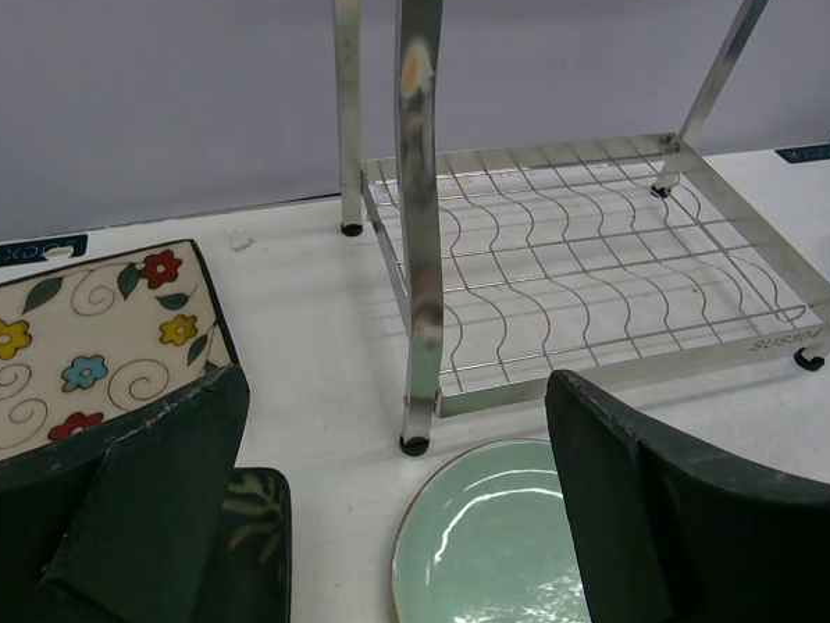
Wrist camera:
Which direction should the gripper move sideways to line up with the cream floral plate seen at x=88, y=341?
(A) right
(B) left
(B) left
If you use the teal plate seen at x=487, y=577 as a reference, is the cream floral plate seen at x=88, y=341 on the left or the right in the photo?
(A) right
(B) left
(B) left
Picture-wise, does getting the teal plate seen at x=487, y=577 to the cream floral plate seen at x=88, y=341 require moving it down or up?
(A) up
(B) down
(A) up
